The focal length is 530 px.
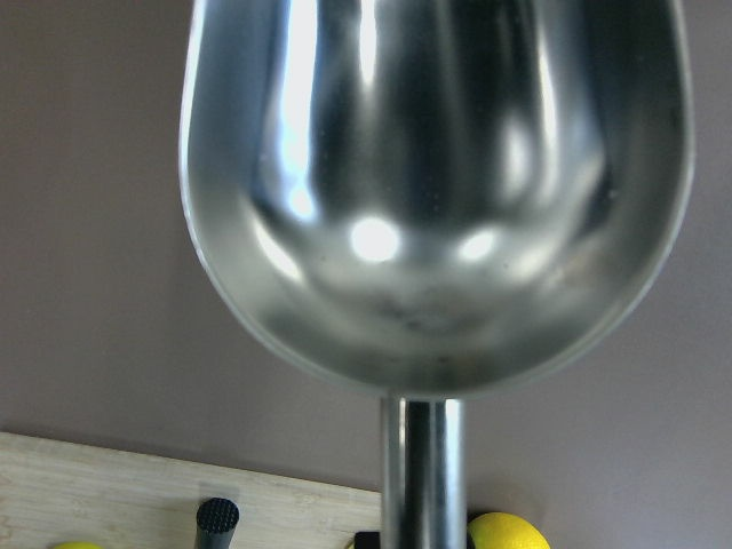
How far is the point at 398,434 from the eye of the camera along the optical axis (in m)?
0.080

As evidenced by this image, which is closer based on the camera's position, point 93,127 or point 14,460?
point 93,127

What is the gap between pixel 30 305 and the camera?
1.174 feet

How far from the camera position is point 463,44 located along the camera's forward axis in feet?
0.308

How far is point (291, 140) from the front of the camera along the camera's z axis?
0.097 m

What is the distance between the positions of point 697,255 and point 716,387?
0.125 metres

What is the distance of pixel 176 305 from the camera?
0.363 metres

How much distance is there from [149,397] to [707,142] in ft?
1.379

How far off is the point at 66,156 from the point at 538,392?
365mm

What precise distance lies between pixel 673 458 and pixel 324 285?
18.56 inches

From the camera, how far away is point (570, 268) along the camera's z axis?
95mm

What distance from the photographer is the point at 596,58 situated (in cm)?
9.7

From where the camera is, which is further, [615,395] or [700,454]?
[700,454]

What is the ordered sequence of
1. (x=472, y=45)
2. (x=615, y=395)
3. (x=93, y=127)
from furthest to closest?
(x=615, y=395) > (x=93, y=127) > (x=472, y=45)

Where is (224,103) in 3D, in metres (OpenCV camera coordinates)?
(-0.026, -0.031, 0.096)

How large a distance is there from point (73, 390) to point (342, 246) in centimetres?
37.3

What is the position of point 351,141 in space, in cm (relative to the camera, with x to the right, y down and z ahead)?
(-0.3, -2.4, 9.6)

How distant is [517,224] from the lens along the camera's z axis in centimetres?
9.7

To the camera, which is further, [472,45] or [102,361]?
[102,361]

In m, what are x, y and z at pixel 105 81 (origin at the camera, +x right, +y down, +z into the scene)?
(-0.148, -0.108, 0.300)

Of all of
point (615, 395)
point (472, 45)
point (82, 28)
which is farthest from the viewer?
point (615, 395)

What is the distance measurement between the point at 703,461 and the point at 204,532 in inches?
16.39

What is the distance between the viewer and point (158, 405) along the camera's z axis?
39.8 cm
